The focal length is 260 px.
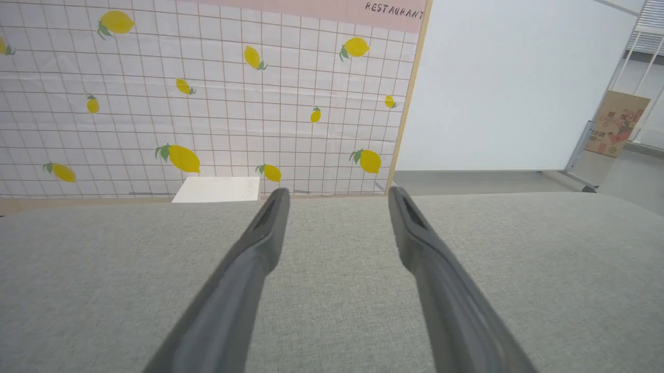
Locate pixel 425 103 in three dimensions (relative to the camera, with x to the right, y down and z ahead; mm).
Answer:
(366, -287, 980)

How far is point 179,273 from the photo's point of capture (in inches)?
8.23

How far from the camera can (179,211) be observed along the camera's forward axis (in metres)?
0.290

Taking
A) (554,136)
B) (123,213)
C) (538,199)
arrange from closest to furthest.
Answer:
1. (123,213)
2. (538,199)
3. (554,136)

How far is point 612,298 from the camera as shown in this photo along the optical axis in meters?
0.226

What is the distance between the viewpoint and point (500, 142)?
1.141m

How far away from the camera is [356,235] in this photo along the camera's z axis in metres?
0.274

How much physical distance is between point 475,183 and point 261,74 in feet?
3.445

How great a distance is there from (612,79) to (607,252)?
1.344 m

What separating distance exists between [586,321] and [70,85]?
3.245 feet

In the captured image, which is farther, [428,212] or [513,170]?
[513,170]

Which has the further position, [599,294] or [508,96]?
[508,96]

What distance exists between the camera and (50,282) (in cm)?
18.9

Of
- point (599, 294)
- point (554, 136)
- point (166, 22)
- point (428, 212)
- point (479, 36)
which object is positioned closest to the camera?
point (599, 294)

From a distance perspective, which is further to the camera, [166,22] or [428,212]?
[166,22]

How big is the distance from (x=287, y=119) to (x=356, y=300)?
611 millimetres

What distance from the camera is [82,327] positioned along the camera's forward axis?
16.2 cm

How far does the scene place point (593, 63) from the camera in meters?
1.040

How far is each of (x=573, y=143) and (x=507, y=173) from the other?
364 mm

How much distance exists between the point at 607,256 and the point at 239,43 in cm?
77.1

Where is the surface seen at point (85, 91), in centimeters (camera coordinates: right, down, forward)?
(-59.6, -21.3, 60.3)

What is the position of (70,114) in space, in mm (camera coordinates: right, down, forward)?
(-653, -162, 619)

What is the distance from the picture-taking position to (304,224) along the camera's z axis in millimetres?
286
